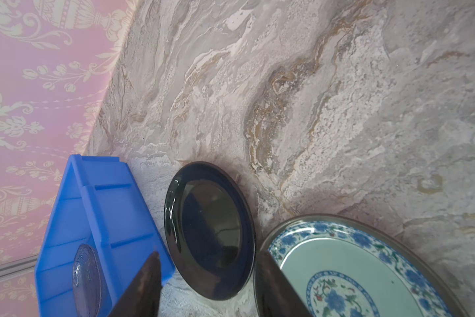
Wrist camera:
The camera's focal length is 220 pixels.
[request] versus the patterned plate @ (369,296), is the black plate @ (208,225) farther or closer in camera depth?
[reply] farther
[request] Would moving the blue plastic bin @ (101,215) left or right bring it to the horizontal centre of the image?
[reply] right
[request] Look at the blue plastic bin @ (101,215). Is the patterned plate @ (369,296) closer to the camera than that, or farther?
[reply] closer
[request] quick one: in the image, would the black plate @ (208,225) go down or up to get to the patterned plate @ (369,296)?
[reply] down
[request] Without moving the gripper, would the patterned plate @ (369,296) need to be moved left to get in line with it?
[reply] yes
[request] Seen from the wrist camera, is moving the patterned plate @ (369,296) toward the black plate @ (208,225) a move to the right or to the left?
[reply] left
